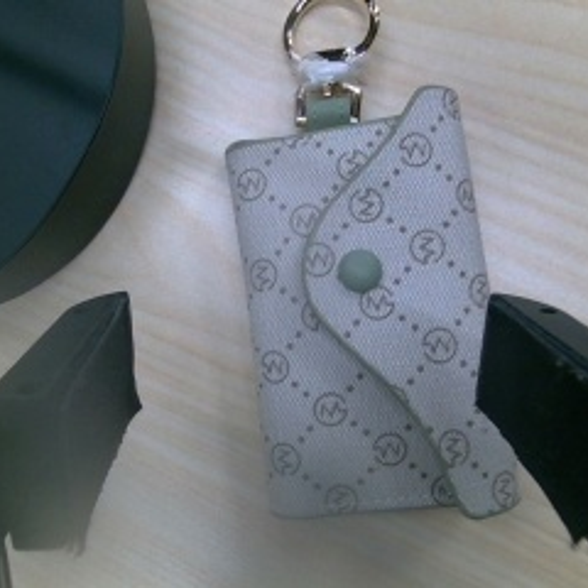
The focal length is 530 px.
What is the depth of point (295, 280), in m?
0.14
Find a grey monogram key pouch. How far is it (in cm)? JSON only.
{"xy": [356, 204], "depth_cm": 13.0}
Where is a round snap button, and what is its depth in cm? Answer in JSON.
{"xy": [358, 263], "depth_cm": 12.8}
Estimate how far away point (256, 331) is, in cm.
14.3
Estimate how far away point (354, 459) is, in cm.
13.6
